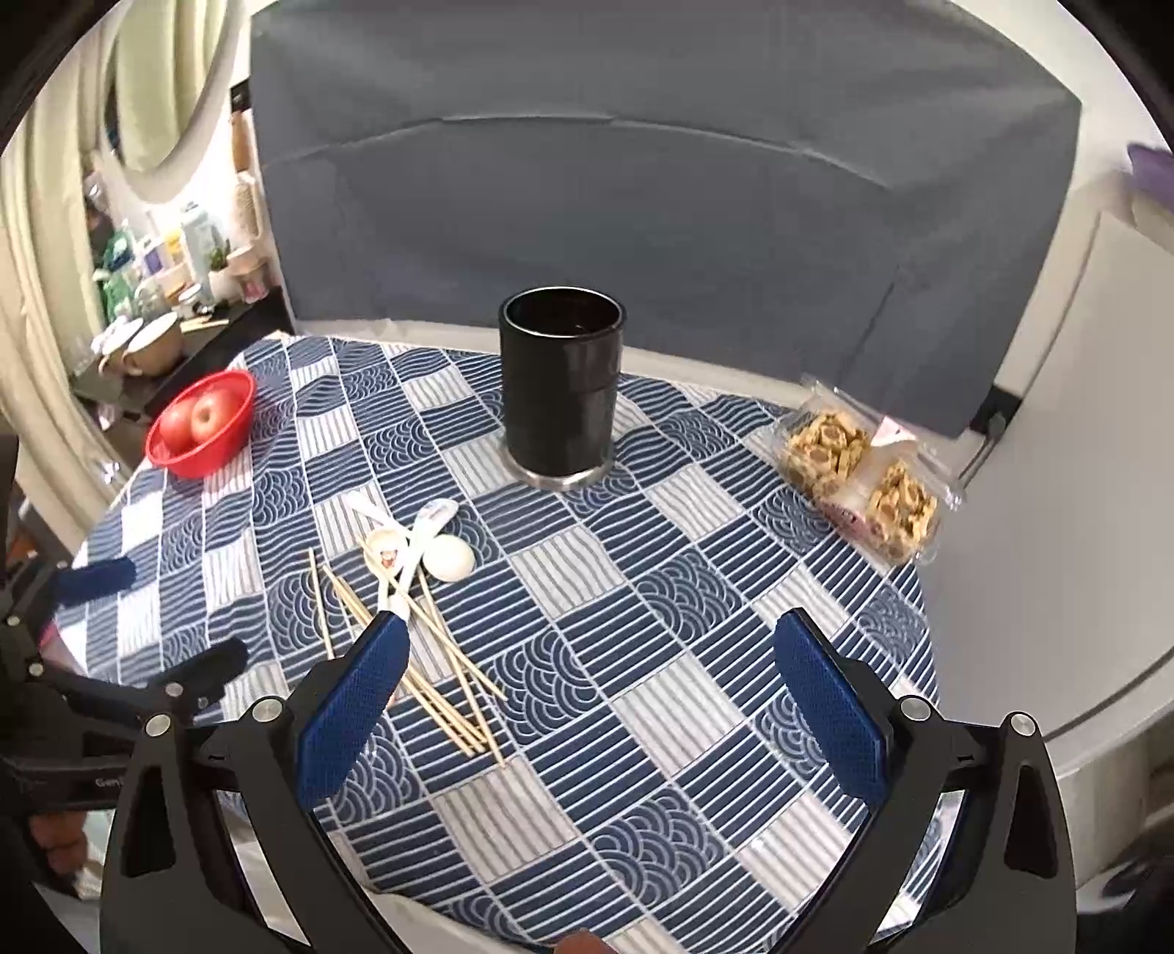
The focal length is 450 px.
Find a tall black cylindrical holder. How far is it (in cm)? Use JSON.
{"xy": [580, 319], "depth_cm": 40.0}
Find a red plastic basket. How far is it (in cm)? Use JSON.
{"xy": [205, 459], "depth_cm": 38.5}
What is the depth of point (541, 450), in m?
0.408
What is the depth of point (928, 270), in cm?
39.1
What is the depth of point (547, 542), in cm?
39.3
